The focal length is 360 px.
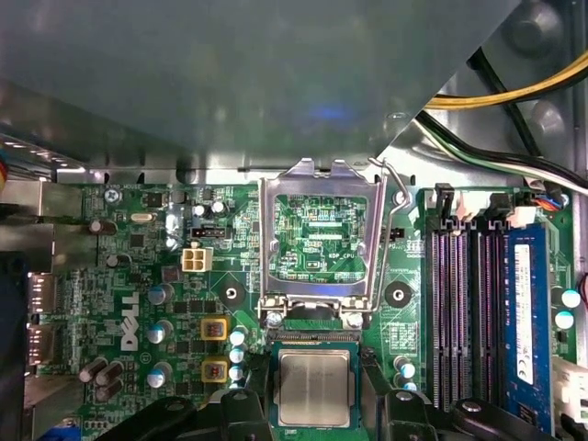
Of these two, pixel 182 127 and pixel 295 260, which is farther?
pixel 295 260

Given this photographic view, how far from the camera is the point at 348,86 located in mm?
82

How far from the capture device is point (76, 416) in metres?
0.163

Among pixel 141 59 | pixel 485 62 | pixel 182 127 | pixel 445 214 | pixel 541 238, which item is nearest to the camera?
pixel 141 59

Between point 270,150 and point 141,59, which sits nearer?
point 141,59

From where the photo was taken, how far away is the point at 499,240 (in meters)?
0.156

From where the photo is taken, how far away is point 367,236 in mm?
149

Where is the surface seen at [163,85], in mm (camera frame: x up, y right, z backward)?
(32, -30, -83)

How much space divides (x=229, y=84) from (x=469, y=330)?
5.71 inches

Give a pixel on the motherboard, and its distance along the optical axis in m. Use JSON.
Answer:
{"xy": [139, 277], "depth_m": 0.166}

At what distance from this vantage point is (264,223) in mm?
156

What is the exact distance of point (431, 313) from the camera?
6.38 inches

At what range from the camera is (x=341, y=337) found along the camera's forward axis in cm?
15.8

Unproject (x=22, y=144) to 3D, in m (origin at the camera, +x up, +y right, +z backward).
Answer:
(0.029, -0.099, -0.130)

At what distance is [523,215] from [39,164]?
20.9 centimetres

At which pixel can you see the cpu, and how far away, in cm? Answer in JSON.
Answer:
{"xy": [314, 387], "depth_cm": 15.1}

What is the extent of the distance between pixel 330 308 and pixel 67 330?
12.1 centimetres

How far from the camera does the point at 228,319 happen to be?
0.161 m

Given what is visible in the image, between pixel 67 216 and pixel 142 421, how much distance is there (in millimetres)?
103
